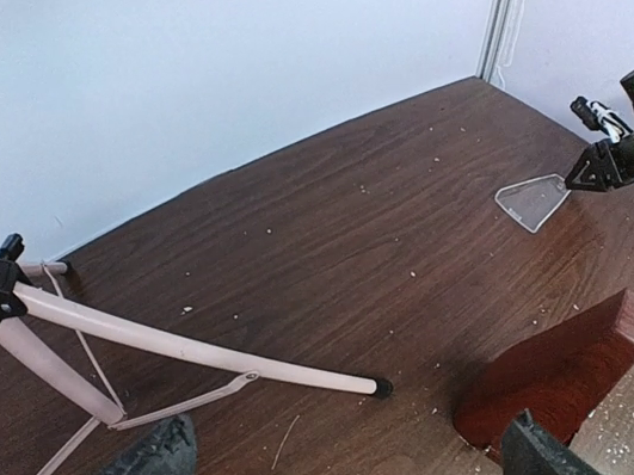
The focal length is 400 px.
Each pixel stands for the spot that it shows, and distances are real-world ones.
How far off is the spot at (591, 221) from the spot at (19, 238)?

roughly 64.7cm

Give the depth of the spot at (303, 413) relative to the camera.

roughly 34.0cm

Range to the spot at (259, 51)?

roughly 48.5cm

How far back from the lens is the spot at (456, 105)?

roughly 69.9cm

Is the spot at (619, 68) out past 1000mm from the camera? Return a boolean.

false

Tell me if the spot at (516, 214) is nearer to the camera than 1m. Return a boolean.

true

